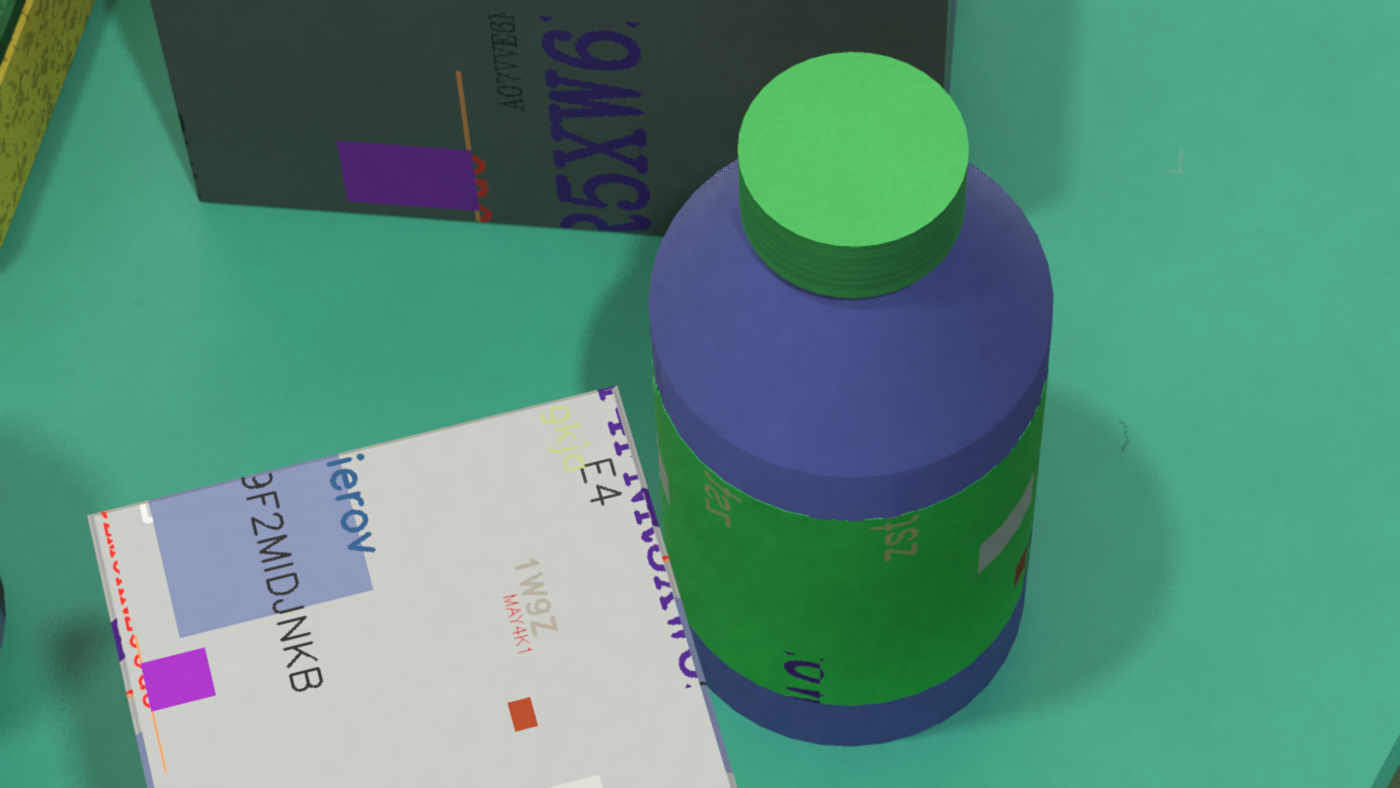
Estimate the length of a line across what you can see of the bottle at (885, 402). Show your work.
True size ≈ 5.5 cm
Edges: (653, 383), (1043, 415)
Apparent size = √((1043 - 653)² + (415 - 383)²) = 391 px
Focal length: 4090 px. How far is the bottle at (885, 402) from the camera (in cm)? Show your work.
Depth = focal length × true size / apparent size = 4090 × 5.5 / 391 = 57.5 cm
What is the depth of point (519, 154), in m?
0.655
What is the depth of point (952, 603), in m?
0.594
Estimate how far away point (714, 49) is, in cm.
62.4
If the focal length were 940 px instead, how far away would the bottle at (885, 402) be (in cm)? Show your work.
Depth = focal length × true size / apparent size = 940 × 5.5 / 391 = 13.2 cm
